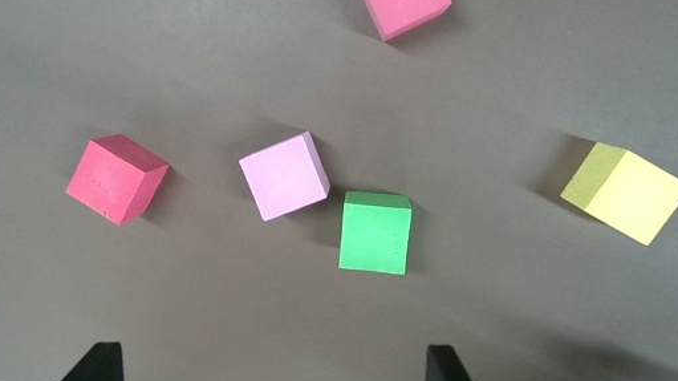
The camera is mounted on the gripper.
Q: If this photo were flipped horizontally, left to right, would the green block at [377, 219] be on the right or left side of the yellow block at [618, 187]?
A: right
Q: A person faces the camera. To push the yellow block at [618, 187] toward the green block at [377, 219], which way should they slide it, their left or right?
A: right
